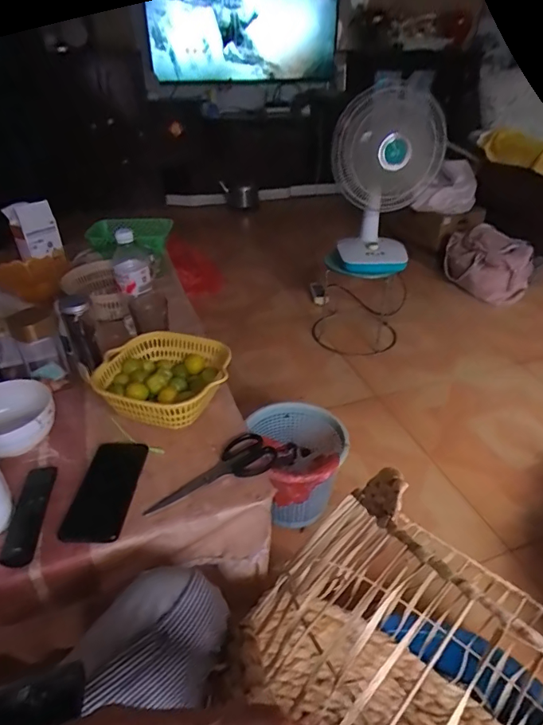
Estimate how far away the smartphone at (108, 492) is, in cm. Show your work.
Opposite edges: (129, 443), (84, 543)
Real size across the view ~ 15.1 cm
Size in pixels = sqrt((129 - 84)**2 + (543 - 443)**2) = 110 px
Focal length ~ 440 px
Depth = focal length * real size / size in pixels = 440 * 15.1 / 110 = 60.4 cm
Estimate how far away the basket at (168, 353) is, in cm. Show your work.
Opposite edges: (89, 378), (228, 378)
Real size across the view ~ 23.5 cm
Size in pixels = 228 - 89 = 139 px
Depth = focal length * real size / size in pixels = 440 * 23.5 / 139 = 74.4 cm
